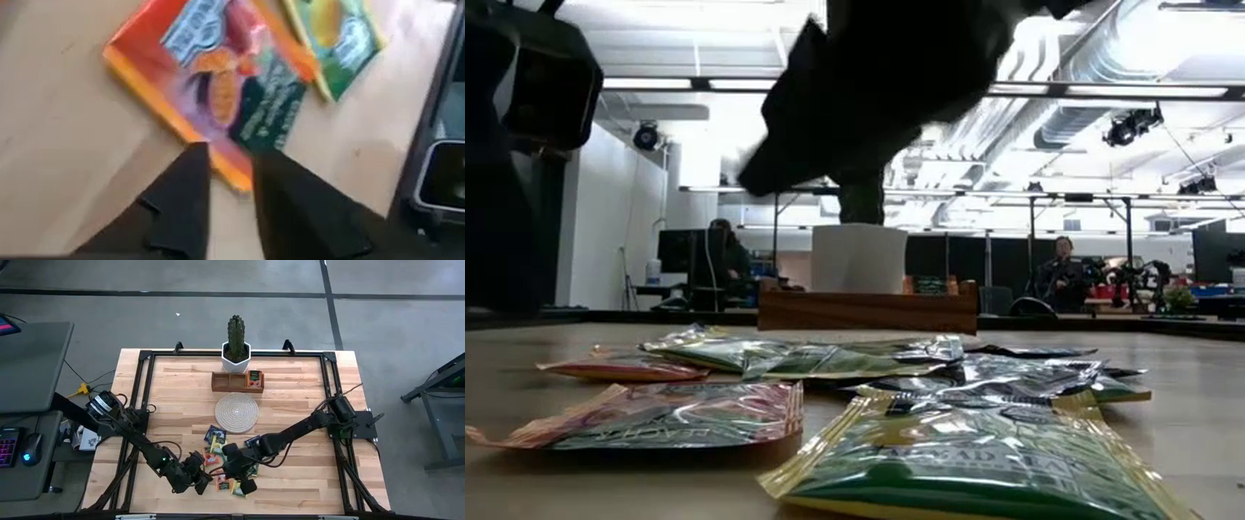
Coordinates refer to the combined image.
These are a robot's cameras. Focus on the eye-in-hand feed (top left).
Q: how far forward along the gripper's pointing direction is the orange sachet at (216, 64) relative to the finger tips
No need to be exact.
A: 0.05 m.
